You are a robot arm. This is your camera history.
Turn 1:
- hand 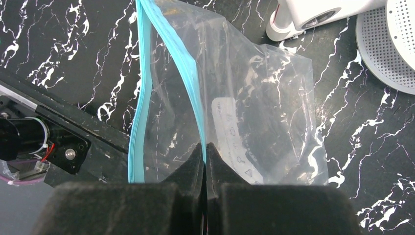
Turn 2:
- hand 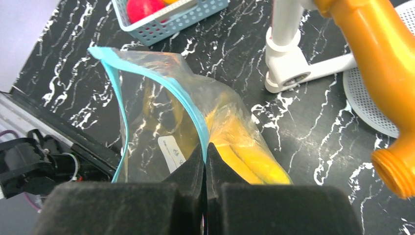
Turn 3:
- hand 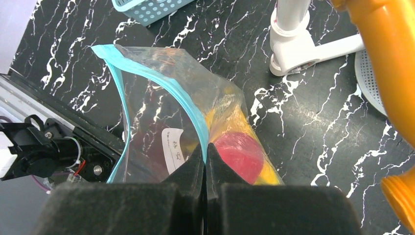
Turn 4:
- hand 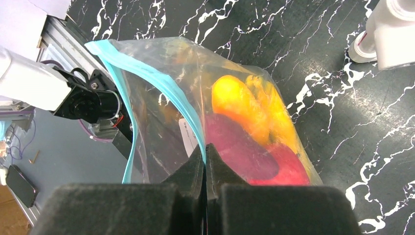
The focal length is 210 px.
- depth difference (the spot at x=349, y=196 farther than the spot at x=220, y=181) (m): 0.225
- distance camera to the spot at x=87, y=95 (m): 0.371
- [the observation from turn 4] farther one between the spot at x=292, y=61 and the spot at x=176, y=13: spot at x=176, y=13
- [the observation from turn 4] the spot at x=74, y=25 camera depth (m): 0.530
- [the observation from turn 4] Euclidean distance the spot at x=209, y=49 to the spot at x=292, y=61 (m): 0.143
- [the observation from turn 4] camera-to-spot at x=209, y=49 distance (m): 0.382
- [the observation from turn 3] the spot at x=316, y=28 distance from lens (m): 0.350
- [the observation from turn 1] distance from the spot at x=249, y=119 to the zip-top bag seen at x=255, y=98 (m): 0.034
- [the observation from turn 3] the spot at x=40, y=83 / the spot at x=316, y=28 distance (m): 0.592
